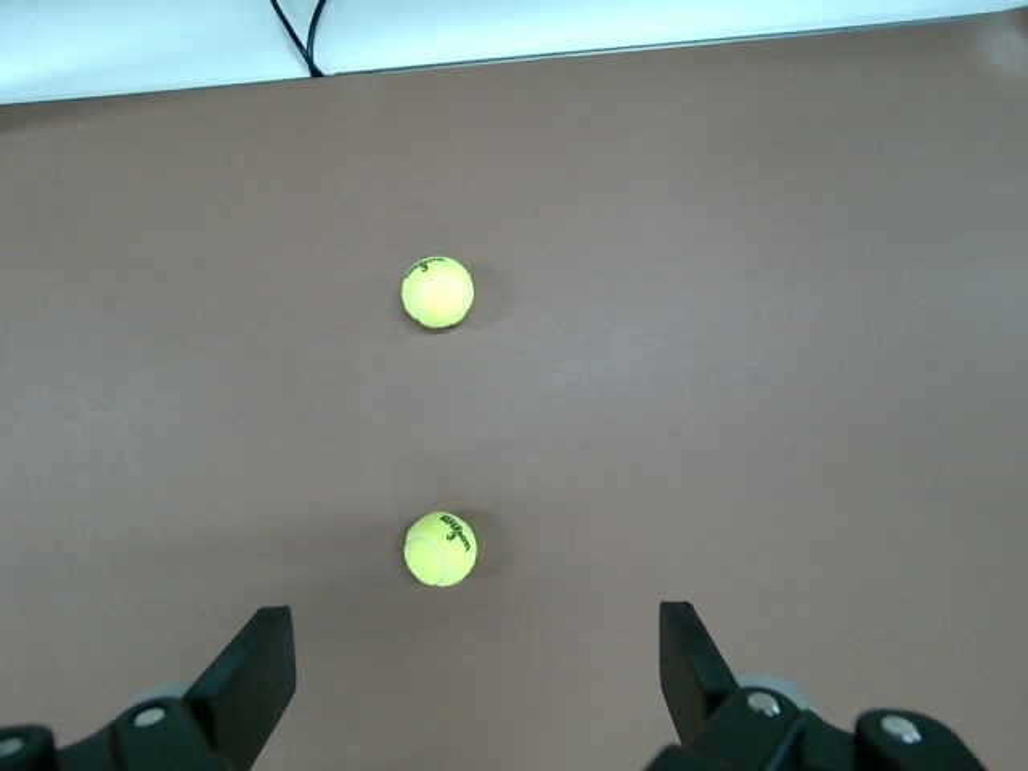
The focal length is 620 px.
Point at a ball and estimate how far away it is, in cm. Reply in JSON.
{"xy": [440, 550], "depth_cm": 56.1}
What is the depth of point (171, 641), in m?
0.619
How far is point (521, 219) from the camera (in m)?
0.635
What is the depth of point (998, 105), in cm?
63.8
